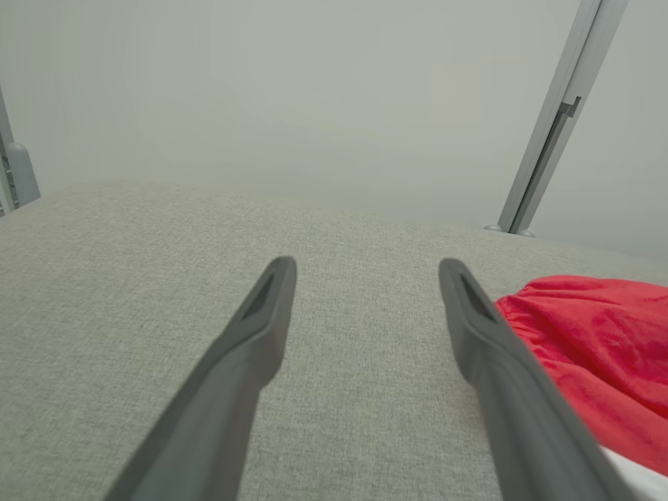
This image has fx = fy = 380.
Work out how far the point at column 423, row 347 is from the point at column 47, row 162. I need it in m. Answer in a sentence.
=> The Euclidean distance from the point at column 423, row 347 to the point at column 47, row 162 measures 0.912 m.
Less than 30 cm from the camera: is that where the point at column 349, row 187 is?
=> No
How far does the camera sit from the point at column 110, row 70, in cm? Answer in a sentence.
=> From the lens, the point at column 110, row 70 is about 71.3 cm away.
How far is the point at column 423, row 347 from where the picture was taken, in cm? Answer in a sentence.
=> Relative to the camera, the point at column 423, row 347 sits at a depth of 25.7 cm.
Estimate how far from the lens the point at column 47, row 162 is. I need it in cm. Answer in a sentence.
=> From the lens, the point at column 47, row 162 is about 84.4 cm away.
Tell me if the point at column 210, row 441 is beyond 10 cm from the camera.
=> No
